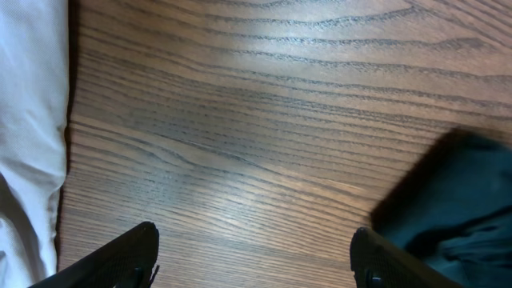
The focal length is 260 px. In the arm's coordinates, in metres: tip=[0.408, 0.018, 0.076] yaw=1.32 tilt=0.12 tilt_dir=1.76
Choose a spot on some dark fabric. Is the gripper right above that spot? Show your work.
Dark fabric: pixel (472, 217)
Where the gripper would land: (242, 145)
Gap right in the picture ~ 0.175 m
Gap up in the picture ~ -0.060 m
Picture right, in the arm's axes = (cos(yaw), sin(yaw)) = (cos(1.32), sin(1.32)) = (0.248, 0.969)
Picture up, in the arm's axes = (-sin(yaw), cos(yaw)) = (-0.969, 0.248)
Move = gap right * picture right + gap up * picture up = 0.175 * (0.248, 0.969) + (-0.060) * (-0.969, 0.248) = (0.102, 0.155) m
Target = tip + move = (0.408, 0.018) + (0.102, 0.155) = (0.510, 0.173) m
Length of the move = sqrt(0.102**2 + 0.155**2) = 0.186 m
Lined up (within 0.02 m)? 0.186 >= 0.02, so no
